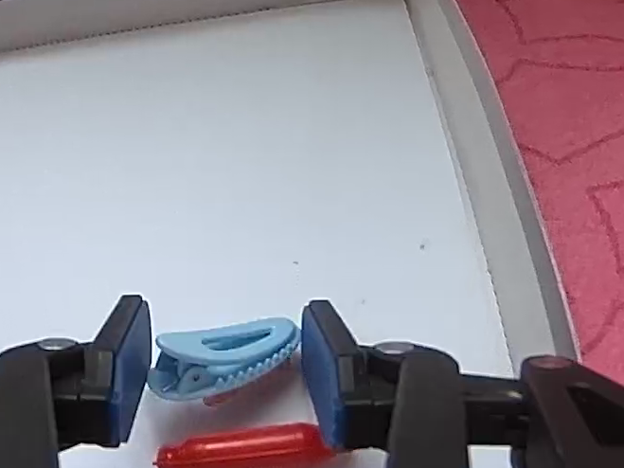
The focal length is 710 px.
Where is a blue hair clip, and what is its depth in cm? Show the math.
Pixel: (223, 359)
Endpoints: (218, 327), (228, 391)
Span in pixels = √((228 - 218)² + (391 - 327)²) = 65 px
Physical span ≈ 1.5 cm
Depth = focal length × physical span / span in pixels = 710 × 1.5 / 65 = 16.4 cm
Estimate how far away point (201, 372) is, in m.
0.151
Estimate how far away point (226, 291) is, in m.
0.192
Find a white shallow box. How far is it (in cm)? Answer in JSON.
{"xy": [260, 124], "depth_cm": 23.7}
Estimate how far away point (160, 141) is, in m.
0.240
